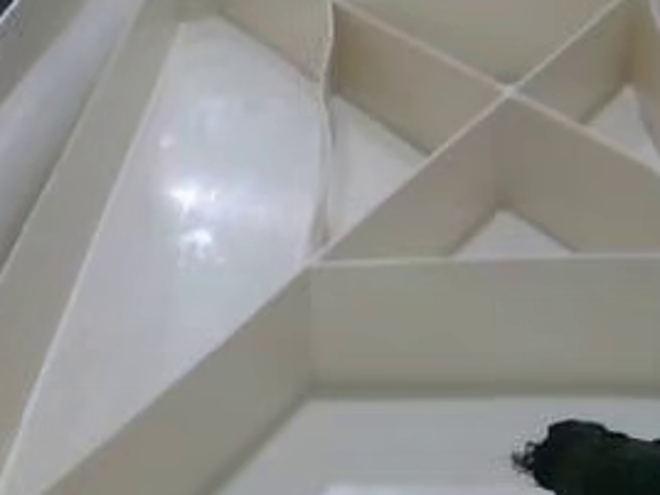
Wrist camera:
Give me the range from the camera to the point at <240, 28>.
42.0 cm
Who's farther from the camera here, the point at <348, 65> or the point at <358, 323>?
the point at <348, 65>
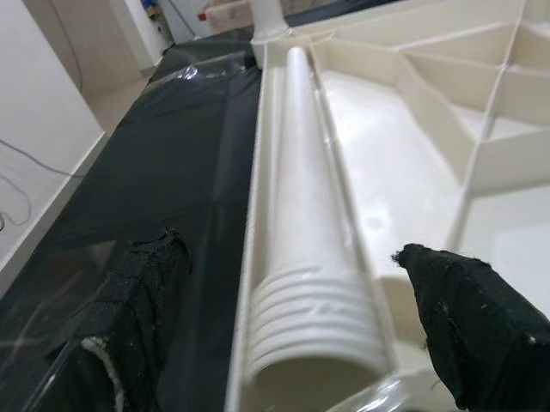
Give me the range from the camera to the point at <355, 233>.
17.3 cm
Who's farther from the camera here, the point at <423, 255> or the point at <457, 102>?
the point at <457, 102>
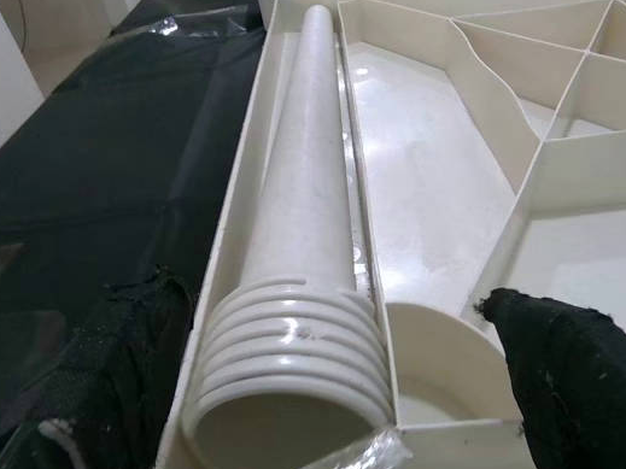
Give me the range from the camera to the point at <384, 201>.
20.9 cm
Who's farther from the camera here, the point at <106, 414> or the point at <589, 207>?
the point at <589, 207>
